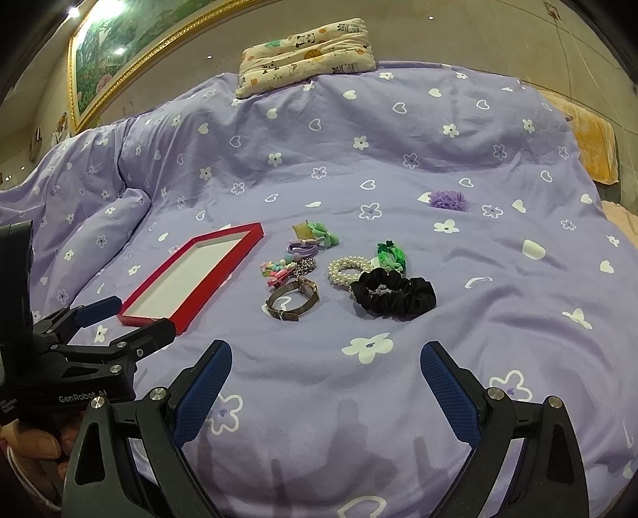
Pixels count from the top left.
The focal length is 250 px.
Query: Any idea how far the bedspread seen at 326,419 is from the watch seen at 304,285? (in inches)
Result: roughly 6.7 in
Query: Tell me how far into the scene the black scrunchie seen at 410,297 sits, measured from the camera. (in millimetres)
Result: Approximately 226 mm.
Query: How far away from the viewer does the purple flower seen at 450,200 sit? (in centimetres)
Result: Its depth is about 38.5 cm.
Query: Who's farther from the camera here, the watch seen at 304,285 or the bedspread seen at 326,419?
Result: The watch is further away.
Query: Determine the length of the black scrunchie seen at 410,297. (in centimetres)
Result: 9.0 cm, roughly.
